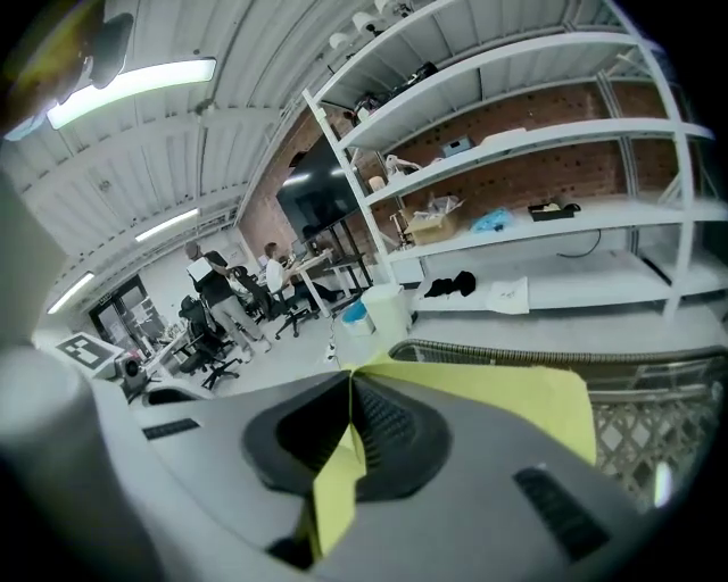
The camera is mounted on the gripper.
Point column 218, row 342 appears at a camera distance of 1.74 m.
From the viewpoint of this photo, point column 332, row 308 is 2.13 m away.
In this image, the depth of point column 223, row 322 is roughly 1.77 m.
